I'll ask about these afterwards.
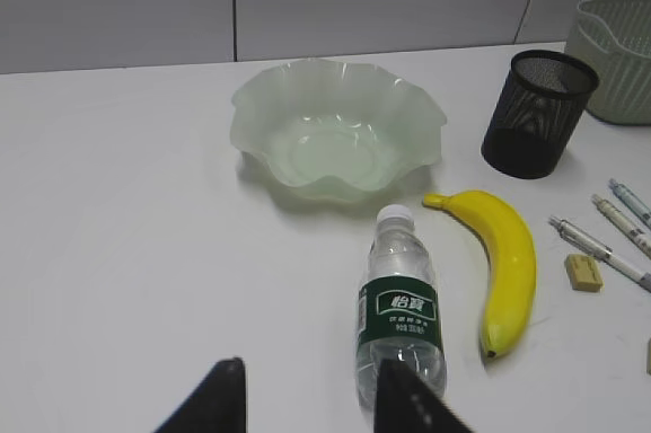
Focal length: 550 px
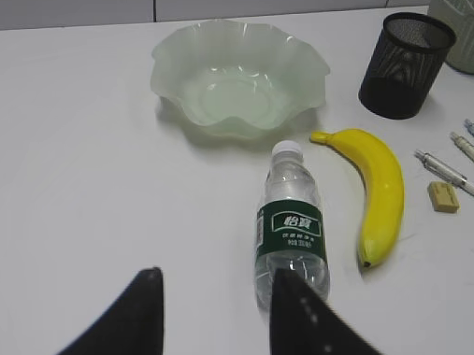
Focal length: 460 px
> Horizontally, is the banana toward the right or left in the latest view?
Right
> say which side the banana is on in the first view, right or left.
Right
